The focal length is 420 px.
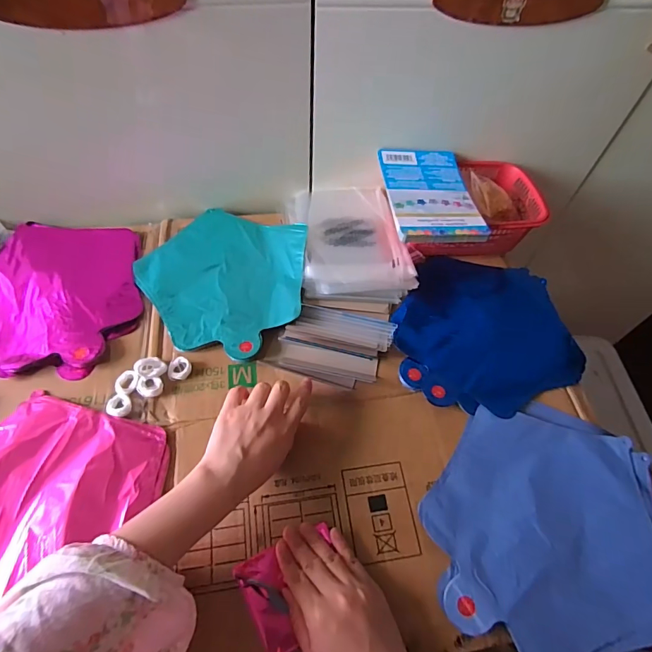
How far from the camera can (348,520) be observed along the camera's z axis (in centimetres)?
42.9

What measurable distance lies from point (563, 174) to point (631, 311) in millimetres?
833

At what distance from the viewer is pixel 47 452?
444 millimetres

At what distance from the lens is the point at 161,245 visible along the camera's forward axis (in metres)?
0.616

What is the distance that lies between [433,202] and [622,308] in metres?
1.116

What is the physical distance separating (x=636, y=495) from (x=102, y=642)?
517 millimetres

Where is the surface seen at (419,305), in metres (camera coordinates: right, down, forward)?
(0.126, -0.027, 0.570)

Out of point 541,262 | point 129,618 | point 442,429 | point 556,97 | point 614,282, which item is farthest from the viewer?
point 541,262

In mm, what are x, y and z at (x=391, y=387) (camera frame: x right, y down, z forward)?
(79, 74, 505)

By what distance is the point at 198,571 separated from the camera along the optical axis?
15.73 inches

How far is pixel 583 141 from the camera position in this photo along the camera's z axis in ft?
2.204

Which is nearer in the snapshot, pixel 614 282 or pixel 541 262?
pixel 614 282

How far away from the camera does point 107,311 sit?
54.2 cm

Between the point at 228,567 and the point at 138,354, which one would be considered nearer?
the point at 228,567

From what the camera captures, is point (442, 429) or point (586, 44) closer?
point (442, 429)

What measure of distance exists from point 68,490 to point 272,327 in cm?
27.3

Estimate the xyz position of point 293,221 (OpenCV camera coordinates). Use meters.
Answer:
(-0.050, -0.163, 0.653)

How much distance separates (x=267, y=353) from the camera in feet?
1.692

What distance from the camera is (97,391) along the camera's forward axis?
493 millimetres

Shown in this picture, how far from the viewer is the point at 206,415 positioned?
479 mm

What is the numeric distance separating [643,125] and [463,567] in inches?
54.39

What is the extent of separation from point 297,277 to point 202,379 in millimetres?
184

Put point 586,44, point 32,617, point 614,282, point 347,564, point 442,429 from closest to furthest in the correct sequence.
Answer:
point 32,617, point 347,564, point 442,429, point 586,44, point 614,282
